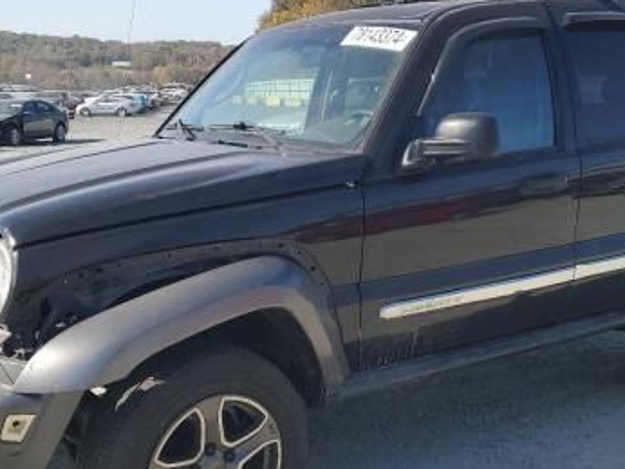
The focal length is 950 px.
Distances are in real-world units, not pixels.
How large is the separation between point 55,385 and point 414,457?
77.9 inches

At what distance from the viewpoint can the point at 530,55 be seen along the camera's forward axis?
4.33m

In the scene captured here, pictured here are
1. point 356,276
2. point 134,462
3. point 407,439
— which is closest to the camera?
point 134,462

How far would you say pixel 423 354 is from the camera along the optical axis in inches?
156

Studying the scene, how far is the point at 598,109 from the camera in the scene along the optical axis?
14.8ft

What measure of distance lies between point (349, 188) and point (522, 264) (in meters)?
1.01

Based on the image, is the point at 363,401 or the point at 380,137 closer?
the point at 380,137

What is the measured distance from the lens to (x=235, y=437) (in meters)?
3.35

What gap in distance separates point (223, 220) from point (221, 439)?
763mm

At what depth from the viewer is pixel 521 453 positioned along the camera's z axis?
4329mm

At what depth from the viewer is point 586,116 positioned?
14.5 ft

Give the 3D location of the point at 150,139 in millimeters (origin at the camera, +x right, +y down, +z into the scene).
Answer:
(-760, -444, 4514)

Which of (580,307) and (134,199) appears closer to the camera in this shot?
(134,199)

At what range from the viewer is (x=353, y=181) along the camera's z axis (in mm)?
3646

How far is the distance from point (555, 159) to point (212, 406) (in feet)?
6.56

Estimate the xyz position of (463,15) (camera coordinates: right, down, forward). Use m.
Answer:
(0.64, -0.94, 4.15)

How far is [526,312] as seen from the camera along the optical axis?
14.0 feet

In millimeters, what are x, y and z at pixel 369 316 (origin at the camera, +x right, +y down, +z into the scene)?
(223, 322, 3717)

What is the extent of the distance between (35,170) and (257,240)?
1094mm

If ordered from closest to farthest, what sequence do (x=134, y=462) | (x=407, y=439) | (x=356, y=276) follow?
(x=134, y=462), (x=356, y=276), (x=407, y=439)

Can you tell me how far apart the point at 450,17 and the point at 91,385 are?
88.3 inches

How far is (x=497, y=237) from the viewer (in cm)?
408

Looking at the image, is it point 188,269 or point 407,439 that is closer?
point 188,269
